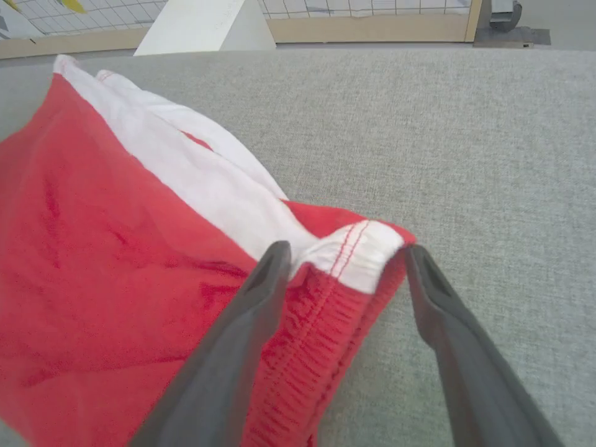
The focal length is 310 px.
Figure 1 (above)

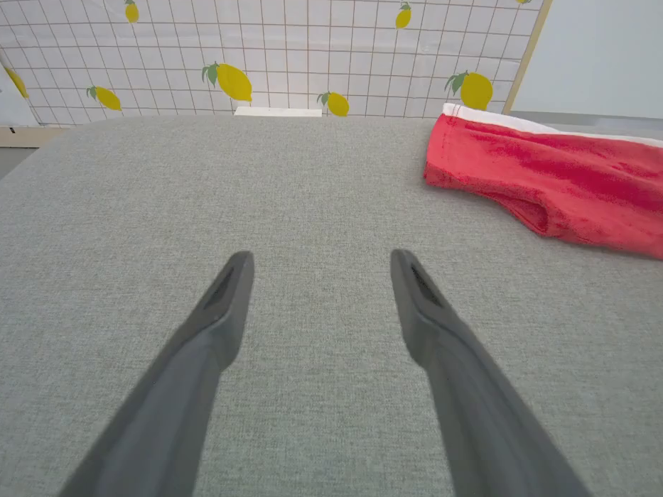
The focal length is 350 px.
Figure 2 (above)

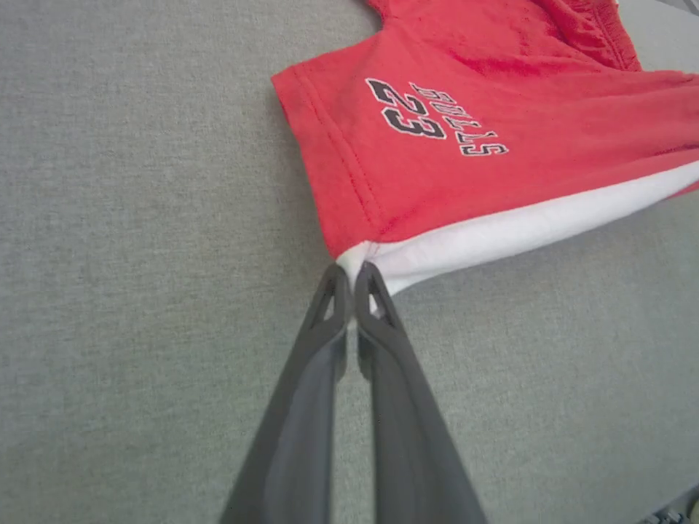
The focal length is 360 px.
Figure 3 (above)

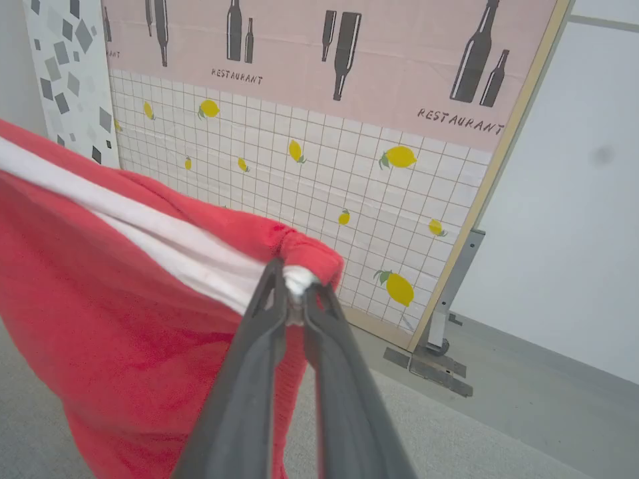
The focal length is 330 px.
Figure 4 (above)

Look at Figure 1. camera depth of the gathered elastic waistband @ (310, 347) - 10.8 centimetres
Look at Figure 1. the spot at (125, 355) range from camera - 13.9 centimetres
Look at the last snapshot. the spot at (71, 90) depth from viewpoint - 122.5 centimetres
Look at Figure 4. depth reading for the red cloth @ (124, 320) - 16.3 centimetres
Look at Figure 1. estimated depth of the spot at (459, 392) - 6.2 centimetres
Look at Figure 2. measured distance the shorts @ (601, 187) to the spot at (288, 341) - 25.6 centimetres
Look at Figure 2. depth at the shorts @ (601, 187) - 26.3 centimetres
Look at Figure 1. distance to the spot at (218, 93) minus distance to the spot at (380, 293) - 11.6 centimetres
